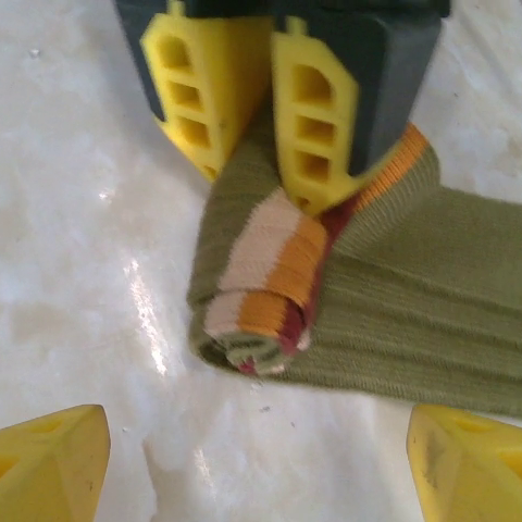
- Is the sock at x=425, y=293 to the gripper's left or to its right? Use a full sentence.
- To reach the sock, the hand has to go right.
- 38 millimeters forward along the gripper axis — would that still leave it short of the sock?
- yes
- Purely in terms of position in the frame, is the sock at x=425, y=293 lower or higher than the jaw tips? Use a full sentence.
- The sock at x=425, y=293 is higher in the frame.
